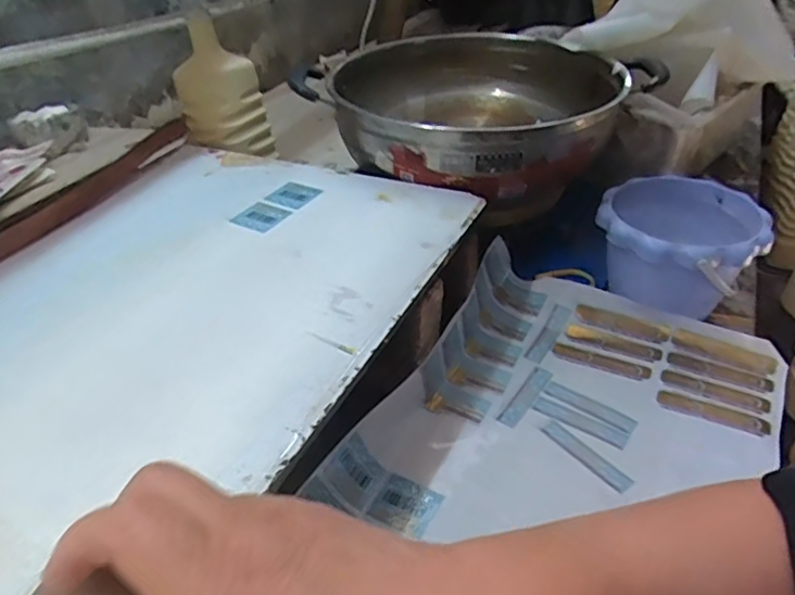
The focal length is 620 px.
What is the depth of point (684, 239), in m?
0.60
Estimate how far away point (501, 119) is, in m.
0.70
